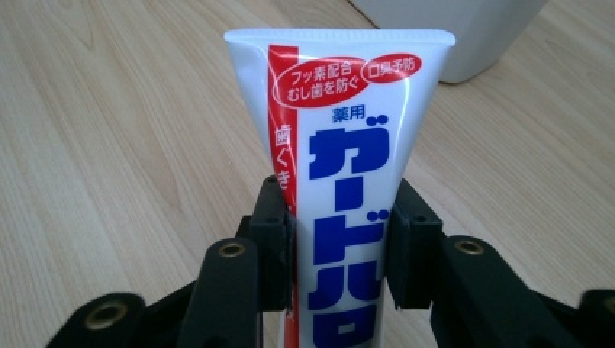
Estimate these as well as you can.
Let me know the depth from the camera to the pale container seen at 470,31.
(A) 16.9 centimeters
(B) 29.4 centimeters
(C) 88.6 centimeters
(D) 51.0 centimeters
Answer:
(A)
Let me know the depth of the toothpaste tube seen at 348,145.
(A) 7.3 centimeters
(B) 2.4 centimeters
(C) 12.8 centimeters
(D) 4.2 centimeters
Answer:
(A)
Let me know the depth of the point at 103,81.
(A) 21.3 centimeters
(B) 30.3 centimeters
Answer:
(A)
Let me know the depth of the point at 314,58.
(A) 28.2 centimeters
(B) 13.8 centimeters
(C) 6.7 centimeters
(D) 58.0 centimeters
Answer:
(C)
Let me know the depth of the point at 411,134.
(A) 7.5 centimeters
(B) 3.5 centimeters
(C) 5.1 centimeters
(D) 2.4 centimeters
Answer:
(A)
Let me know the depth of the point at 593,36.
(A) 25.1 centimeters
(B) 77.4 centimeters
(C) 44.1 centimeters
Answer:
(A)
